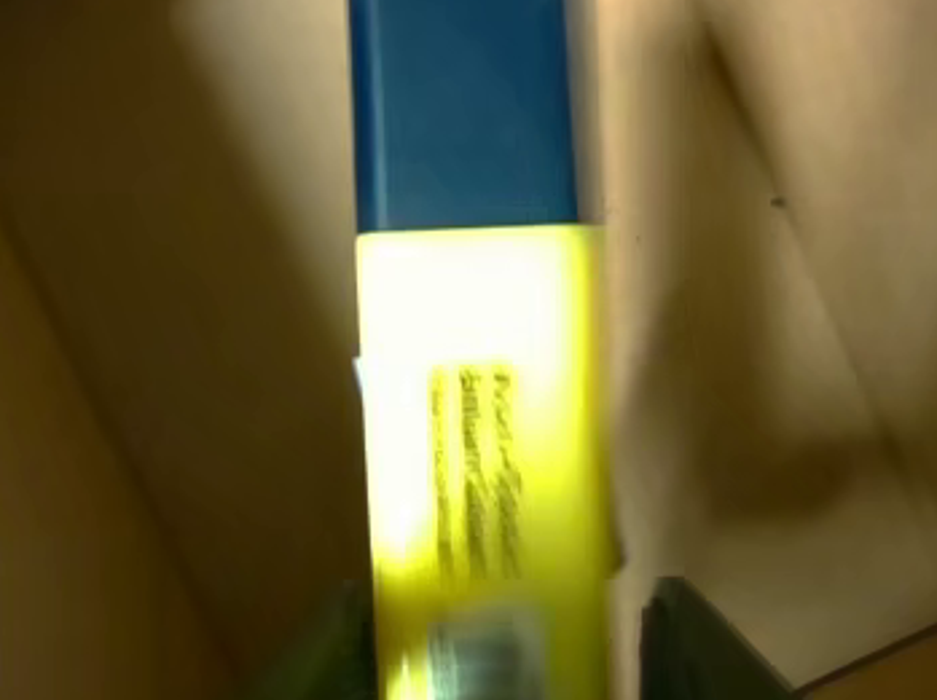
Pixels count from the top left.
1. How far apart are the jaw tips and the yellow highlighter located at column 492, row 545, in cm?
Distance is 2.4 cm.
